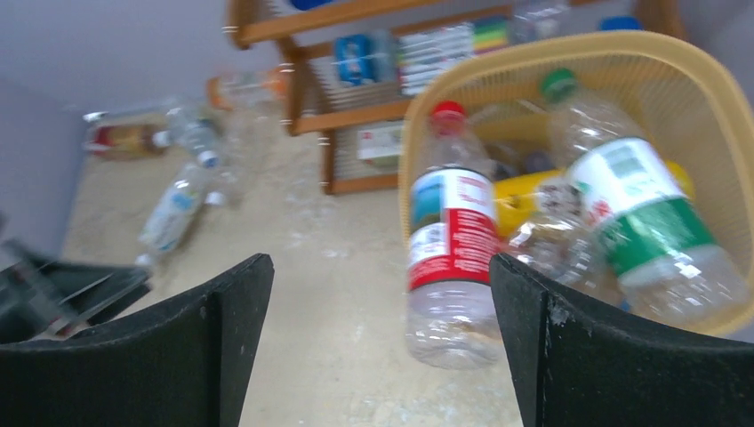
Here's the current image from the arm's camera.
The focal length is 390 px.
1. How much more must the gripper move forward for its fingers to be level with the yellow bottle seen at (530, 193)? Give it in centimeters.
15.0 cm.
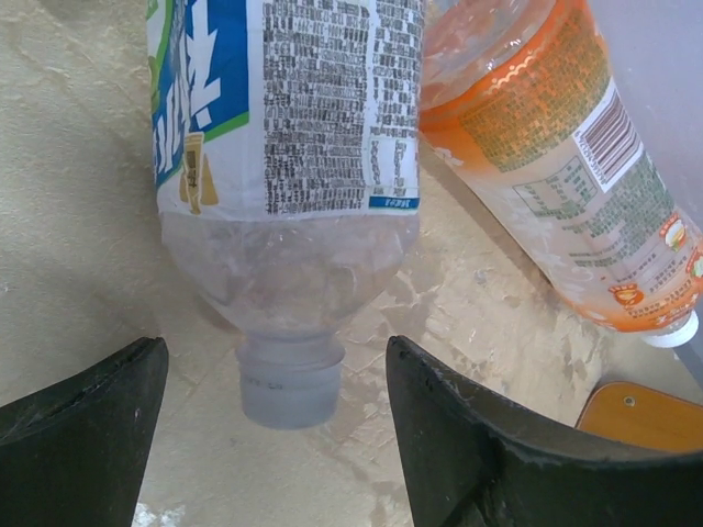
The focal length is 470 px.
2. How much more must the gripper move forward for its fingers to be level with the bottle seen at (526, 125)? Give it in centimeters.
5.1 cm.
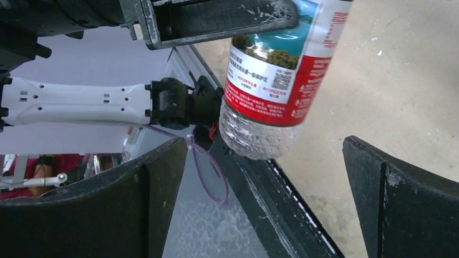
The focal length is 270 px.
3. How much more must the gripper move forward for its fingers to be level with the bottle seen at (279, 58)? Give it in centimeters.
4.3 cm.
